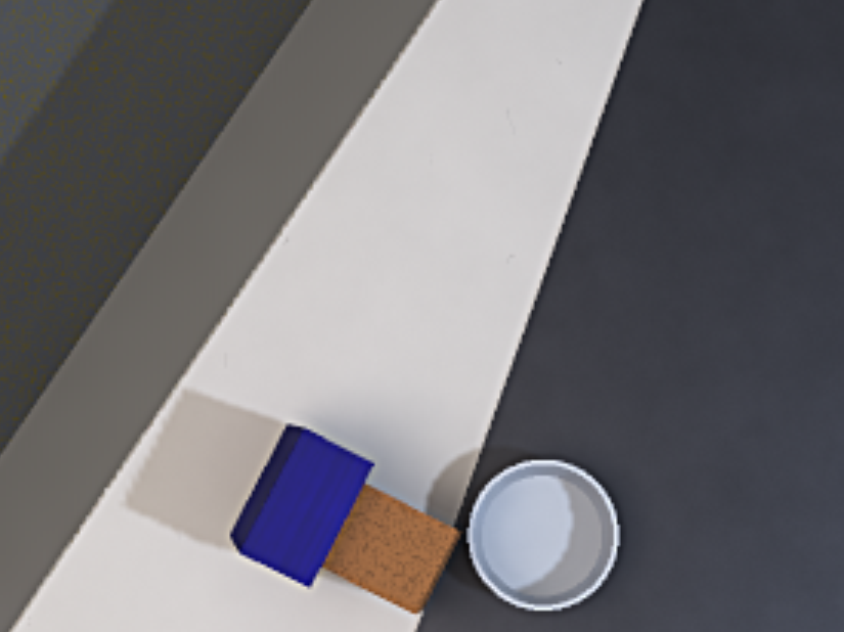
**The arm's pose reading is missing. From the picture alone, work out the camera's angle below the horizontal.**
About 81 deg

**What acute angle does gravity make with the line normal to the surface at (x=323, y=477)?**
About 13 deg

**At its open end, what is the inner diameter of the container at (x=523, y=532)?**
About 7.5 centimeters

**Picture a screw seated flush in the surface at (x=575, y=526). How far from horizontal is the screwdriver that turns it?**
About 90 deg

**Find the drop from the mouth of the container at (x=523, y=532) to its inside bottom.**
About 3.3 centimeters

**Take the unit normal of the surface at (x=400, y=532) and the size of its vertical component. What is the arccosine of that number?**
About 0 deg

